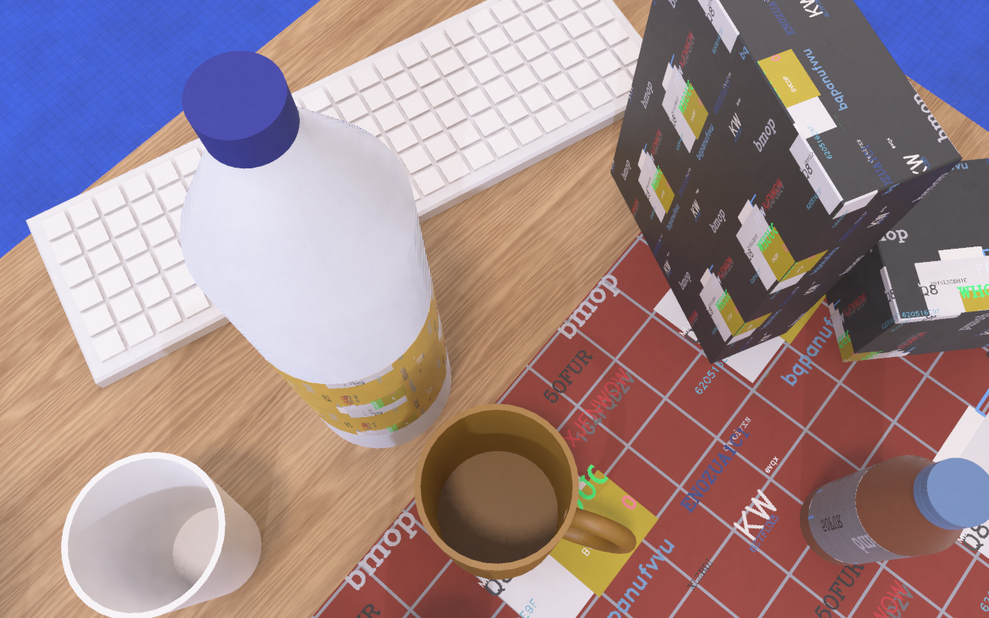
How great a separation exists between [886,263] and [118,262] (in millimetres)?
468

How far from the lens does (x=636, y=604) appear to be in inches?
19.06

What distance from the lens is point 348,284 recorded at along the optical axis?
0.293m

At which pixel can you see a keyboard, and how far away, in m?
(408,93), 0.585 m

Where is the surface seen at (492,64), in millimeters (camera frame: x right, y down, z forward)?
(-1, -173, 592)

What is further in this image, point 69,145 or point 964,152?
point 69,145

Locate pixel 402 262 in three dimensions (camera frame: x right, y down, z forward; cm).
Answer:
(-3.4, -1.7, 30.7)

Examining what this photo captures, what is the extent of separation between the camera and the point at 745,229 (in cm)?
41.3

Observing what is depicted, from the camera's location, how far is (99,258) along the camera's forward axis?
0.544m

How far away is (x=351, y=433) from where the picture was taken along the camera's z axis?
48.1cm

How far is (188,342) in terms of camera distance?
53.8 cm

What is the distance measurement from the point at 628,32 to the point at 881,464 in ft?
1.141

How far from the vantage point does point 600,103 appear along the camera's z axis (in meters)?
0.580

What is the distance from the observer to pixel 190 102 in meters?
0.239

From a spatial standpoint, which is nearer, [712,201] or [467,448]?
[712,201]

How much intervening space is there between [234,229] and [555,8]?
0.407 metres

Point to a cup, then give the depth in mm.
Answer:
[156, 538], 475 mm

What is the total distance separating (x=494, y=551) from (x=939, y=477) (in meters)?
0.241

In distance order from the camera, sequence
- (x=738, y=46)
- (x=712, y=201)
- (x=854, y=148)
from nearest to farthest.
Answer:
1. (x=854, y=148)
2. (x=738, y=46)
3. (x=712, y=201)
